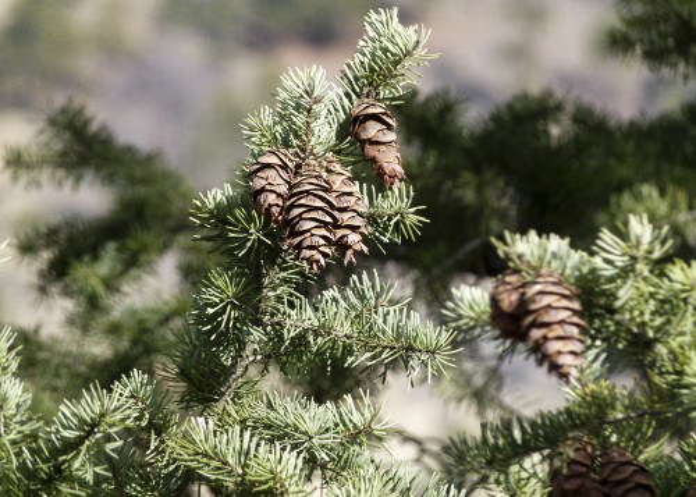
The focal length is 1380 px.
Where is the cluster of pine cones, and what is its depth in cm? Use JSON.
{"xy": [326, 190], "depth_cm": 65.9}
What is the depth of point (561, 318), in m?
0.803
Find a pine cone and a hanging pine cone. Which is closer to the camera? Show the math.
Pine cone: at (540, 318), depth ≈ 81.1 cm
Hanging pine cone: at (347, 210), depth ≈ 66.8 cm
Comparison: 66.8 < 81.1
Closer: hanging pine cone
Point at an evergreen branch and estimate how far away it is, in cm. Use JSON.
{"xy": [556, 429], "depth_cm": 76.6}
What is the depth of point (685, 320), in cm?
81.7
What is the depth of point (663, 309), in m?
0.829
